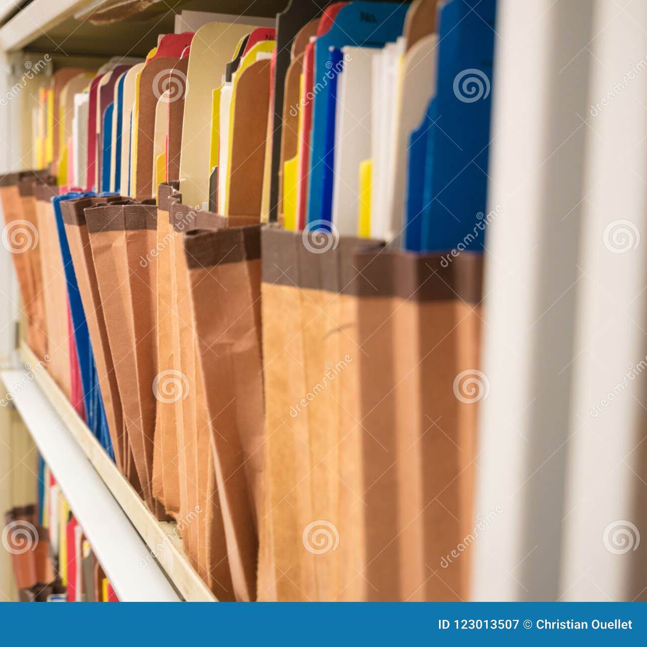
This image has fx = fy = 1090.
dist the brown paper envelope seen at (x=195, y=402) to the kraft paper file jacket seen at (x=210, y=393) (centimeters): 6
